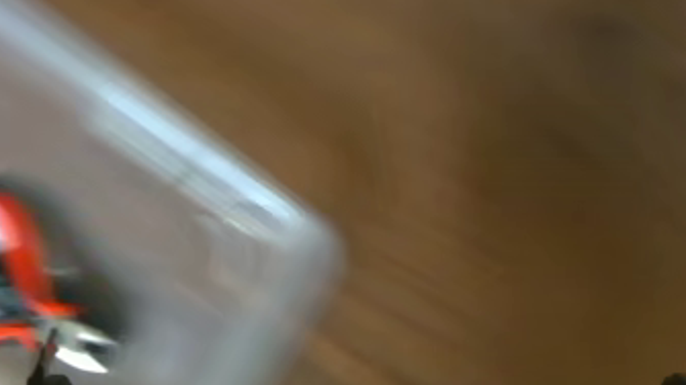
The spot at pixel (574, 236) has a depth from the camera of 41.4 cm.
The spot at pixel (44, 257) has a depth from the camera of 35.5 cm.
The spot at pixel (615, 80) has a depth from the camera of 43.1 cm.
